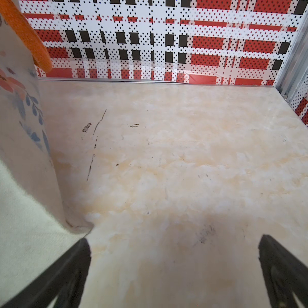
camera to the spot at <169, 204> distance pls
[millimetres] -> 194 millimeters
Out of the spot at <103, 214> and the spot at <212, 35>, which is closer in? -> The spot at <103, 214>
How far off is the spot at <78, 102> from whoever took this picture, in millimetres? -> 348 millimeters
For this image, is the spot at <161, 229> less than 130 millimeters away from the camera? -> No
What's the range from the camera to the spot at <302, 230>, in millimetres? -> 172 millimeters
how far apart the spot at <103, 214> and the spot at <191, 156>
[millimetres] -> 133 millimeters
